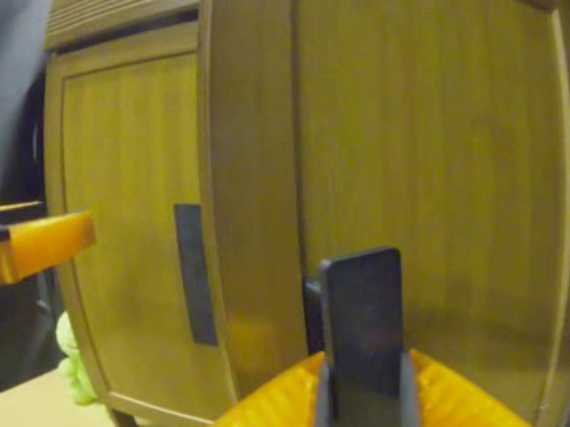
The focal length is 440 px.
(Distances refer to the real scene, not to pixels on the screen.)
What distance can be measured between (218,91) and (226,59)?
0.01m

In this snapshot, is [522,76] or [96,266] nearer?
[522,76]

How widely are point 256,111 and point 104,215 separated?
335mm

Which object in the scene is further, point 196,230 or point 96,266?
point 96,266

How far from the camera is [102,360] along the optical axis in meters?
0.50

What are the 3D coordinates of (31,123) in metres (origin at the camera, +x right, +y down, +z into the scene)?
(-0.559, -0.200, 0.790)

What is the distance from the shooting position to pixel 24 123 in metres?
0.78

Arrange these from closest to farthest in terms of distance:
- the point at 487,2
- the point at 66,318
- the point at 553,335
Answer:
the point at 487,2 → the point at 553,335 → the point at 66,318

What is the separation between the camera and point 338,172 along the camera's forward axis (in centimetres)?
18.6

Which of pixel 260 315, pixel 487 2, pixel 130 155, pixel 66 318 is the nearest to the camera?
pixel 260 315

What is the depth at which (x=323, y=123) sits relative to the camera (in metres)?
0.18

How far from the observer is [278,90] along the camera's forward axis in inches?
6.65

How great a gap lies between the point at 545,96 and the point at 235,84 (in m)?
0.21

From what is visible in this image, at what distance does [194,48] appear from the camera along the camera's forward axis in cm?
36.7

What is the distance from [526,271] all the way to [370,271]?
0.17 meters

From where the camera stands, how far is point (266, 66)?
0.540ft

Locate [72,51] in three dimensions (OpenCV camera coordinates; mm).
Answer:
(-261, -206, 429)

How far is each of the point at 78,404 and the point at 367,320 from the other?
0.72m

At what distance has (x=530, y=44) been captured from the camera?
229 millimetres

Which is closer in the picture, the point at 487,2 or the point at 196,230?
the point at 487,2

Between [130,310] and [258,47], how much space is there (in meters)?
0.39

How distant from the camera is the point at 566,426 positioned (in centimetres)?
43.6

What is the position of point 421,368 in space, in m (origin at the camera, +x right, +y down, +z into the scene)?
(0.044, 0.062, 0.132)
